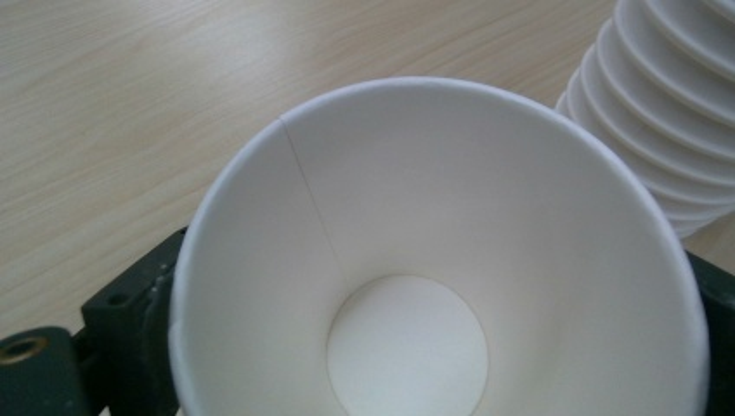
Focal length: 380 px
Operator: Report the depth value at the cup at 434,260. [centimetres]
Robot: 11.9 cm or so.
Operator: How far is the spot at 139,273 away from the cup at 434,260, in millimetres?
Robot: About 82 mm.
